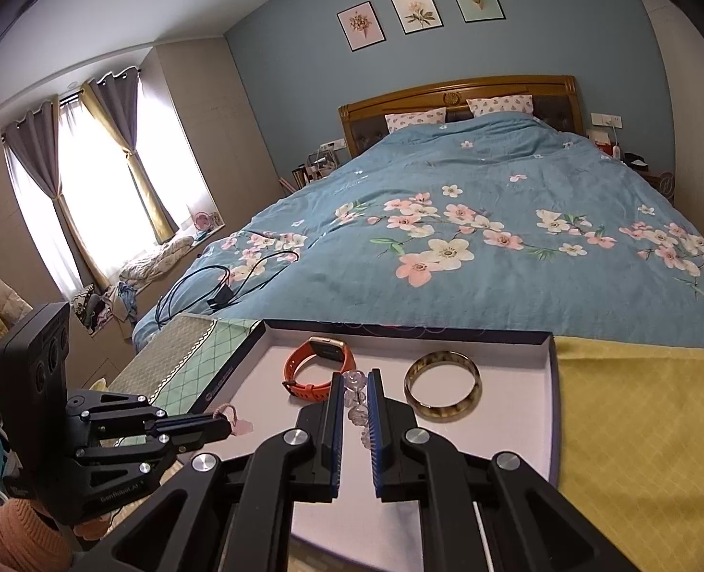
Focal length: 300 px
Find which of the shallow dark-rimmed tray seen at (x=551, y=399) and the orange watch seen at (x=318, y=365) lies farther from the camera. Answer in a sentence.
Between the orange watch seen at (x=318, y=365) and the shallow dark-rimmed tray seen at (x=551, y=399), the one that lies farther from the camera is the orange watch.
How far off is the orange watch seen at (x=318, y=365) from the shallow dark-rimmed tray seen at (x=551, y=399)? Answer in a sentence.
The straight-line distance between the shallow dark-rimmed tray seen at (x=551, y=399) and the orange watch seen at (x=318, y=365) is 8.3 inches.
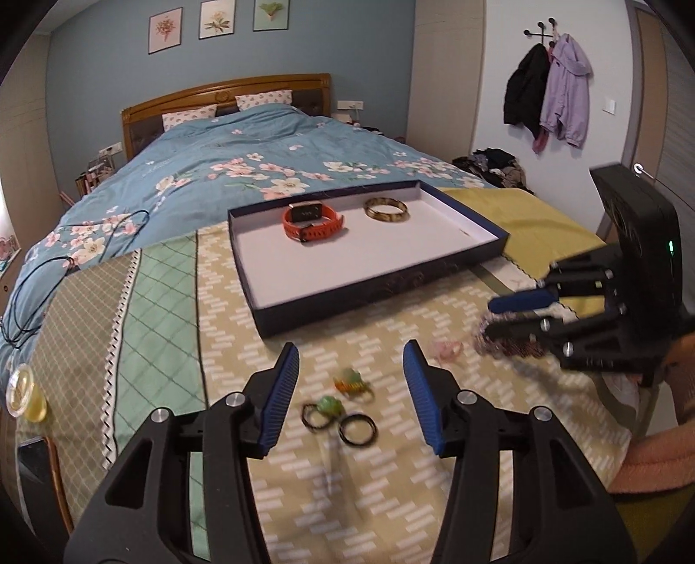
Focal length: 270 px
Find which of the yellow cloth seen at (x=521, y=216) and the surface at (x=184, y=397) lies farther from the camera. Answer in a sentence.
Between the surface at (x=184, y=397) and the yellow cloth seen at (x=521, y=216), the one that lies farther from the camera is the yellow cloth seen at (x=521, y=216).
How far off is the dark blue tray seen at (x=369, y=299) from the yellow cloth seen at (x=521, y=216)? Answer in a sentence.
The straight-line distance between the yellow cloth seen at (x=521, y=216) and the dark blue tray seen at (x=369, y=299) is 14.5 inches.
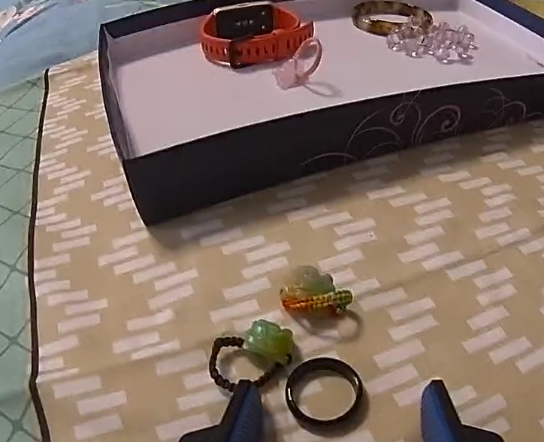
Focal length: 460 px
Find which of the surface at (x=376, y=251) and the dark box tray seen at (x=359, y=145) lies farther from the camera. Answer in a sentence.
Between the dark box tray seen at (x=359, y=145) and the surface at (x=376, y=251), the one that lies farther from the camera is the dark box tray seen at (x=359, y=145).
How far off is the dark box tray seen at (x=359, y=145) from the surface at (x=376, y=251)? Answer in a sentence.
The straight-line distance between the surface at (x=376, y=251) and the dark box tray seen at (x=359, y=145) is 2.1 inches.
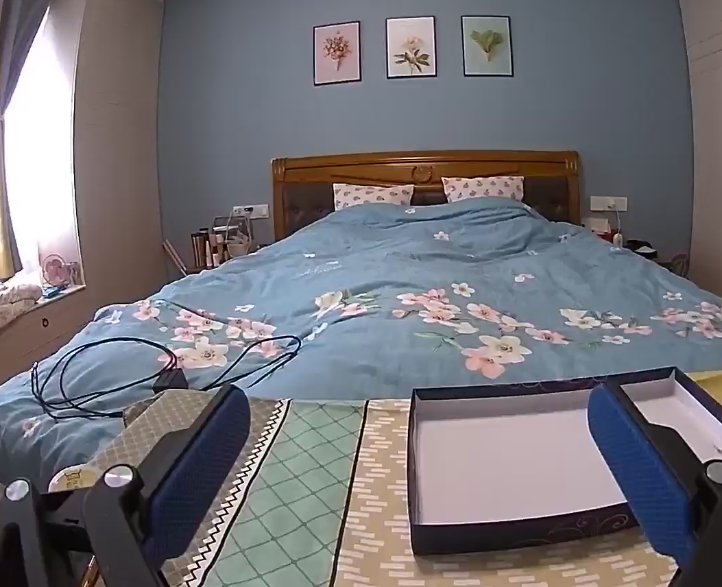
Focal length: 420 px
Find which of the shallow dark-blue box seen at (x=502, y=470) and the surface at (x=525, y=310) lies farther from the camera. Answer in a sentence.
Between the surface at (x=525, y=310) and the shallow dark-blue box seen at (x=502, y=470), the one that lies farther from the camera is the surface at (x=525, y=310).
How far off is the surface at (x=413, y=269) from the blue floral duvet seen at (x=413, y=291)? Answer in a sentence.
The straight-line distance between the blue floral duvet seen at (x=413, y=291) and the surface at (x=413, y=269) is 7.9 inches.
